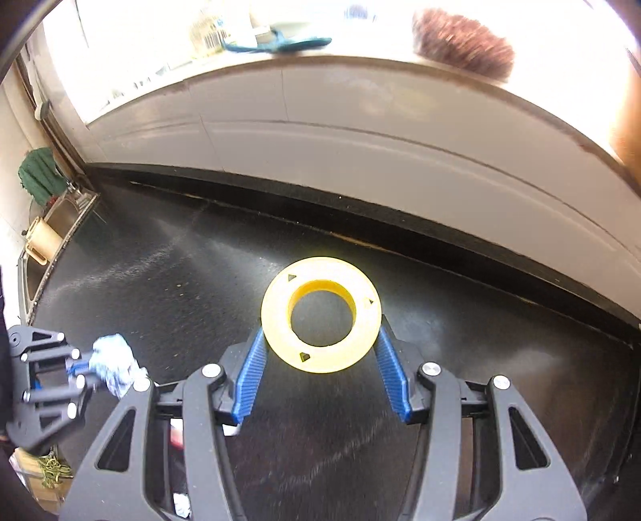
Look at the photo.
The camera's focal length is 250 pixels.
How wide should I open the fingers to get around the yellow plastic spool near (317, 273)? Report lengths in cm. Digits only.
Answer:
5.6
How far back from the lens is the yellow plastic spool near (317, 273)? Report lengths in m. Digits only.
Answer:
0.120
